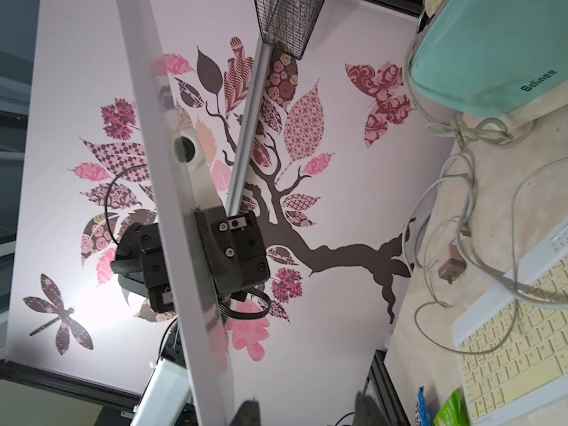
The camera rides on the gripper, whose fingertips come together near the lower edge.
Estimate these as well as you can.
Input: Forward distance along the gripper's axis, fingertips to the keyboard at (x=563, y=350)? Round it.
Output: 0.17 m
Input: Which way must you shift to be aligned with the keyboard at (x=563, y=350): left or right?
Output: Right
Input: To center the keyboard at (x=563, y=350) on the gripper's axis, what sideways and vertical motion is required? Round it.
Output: Right 0.26 m, down 0.15 m
